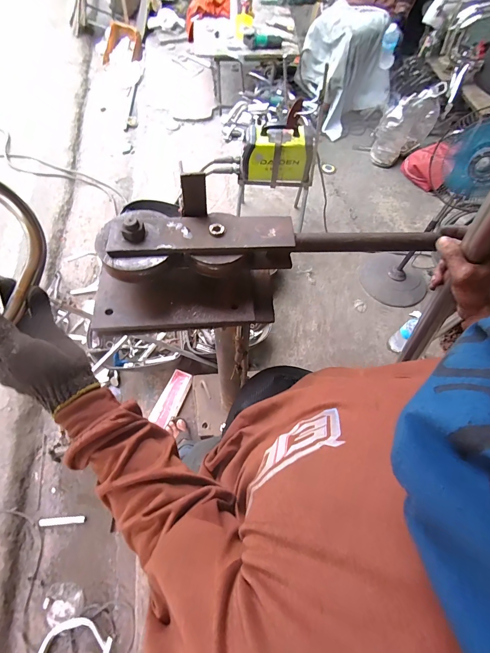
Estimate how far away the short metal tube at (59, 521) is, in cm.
126.0
